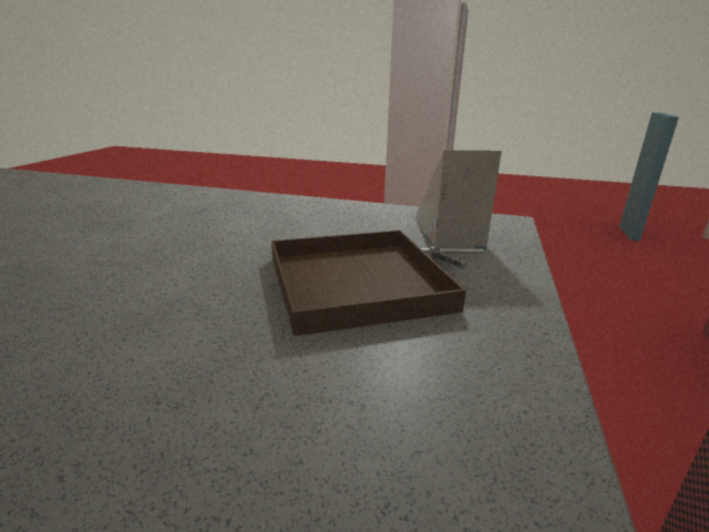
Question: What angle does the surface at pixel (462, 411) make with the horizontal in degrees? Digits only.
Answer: 0

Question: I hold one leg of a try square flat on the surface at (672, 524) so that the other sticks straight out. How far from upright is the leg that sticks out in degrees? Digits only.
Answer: 90

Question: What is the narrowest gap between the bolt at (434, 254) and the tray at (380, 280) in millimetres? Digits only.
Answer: 18

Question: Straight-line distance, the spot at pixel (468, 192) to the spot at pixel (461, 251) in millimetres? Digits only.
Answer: 67

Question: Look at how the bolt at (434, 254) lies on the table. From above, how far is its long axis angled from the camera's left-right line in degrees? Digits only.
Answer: 51

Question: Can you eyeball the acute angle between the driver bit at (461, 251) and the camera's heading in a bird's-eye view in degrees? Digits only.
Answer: 89

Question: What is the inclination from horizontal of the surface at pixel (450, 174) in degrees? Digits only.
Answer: 90

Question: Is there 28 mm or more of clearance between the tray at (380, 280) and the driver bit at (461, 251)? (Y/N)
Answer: N

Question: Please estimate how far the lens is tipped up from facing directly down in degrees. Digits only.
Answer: 65

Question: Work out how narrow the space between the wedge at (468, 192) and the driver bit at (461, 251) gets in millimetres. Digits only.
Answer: 4

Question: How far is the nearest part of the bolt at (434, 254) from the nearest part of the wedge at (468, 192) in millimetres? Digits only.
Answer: 17

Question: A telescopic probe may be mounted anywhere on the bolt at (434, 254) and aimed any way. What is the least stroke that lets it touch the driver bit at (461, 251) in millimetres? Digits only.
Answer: 9

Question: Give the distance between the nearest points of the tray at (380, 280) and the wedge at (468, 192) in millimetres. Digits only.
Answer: 37

